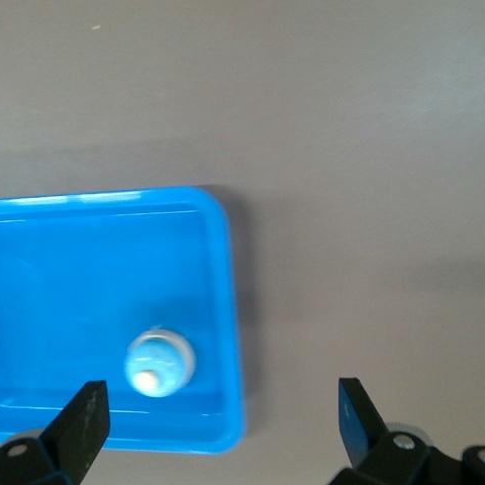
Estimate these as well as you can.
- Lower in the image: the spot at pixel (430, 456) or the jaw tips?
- The spot at pixel (430, 456).
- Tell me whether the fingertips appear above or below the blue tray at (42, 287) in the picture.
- Below.
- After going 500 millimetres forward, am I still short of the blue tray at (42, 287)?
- No.
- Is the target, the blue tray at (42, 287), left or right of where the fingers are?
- Left.
